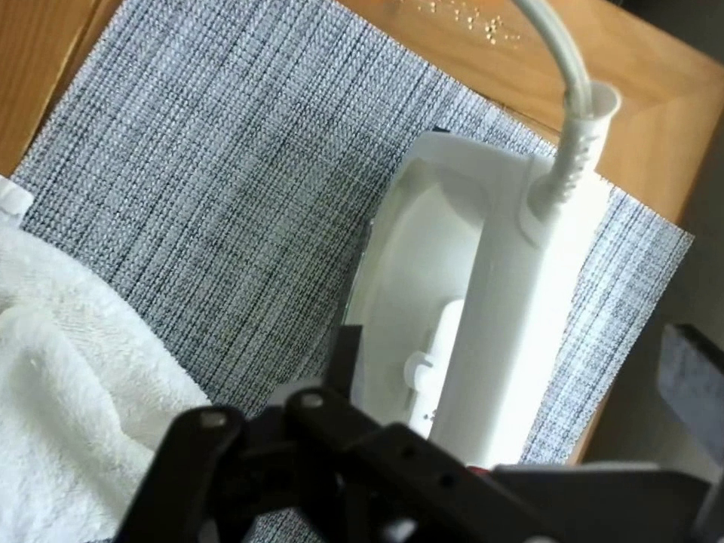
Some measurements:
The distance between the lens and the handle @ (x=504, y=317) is 17 cm.
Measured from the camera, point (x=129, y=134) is 29 cm away.
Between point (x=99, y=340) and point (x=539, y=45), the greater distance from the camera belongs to point (x=539, y=45).
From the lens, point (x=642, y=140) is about 30 cm away.
